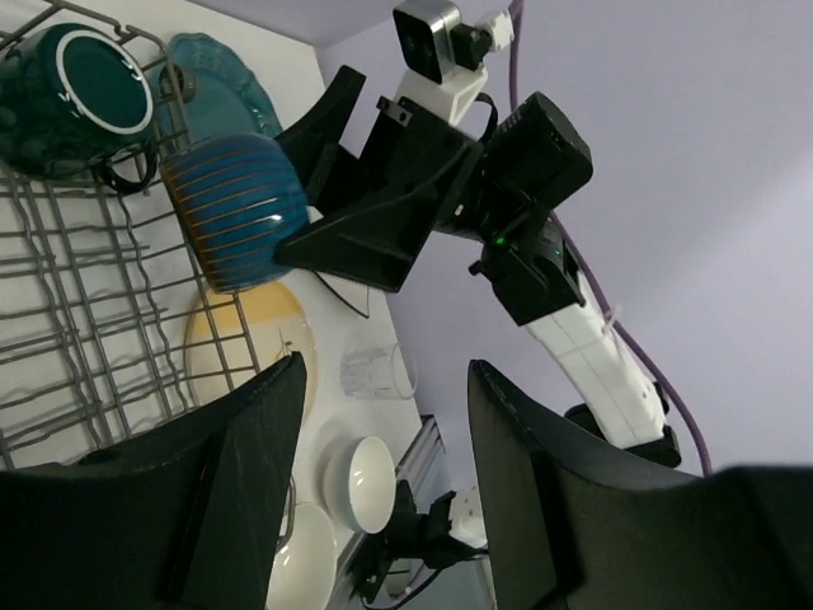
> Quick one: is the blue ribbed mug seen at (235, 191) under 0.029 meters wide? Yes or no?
No.
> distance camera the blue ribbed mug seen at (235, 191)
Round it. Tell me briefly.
Looks like 0.25 meters.
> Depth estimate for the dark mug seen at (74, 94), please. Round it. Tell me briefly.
Roughly 0.32 meters from the viewpoint.
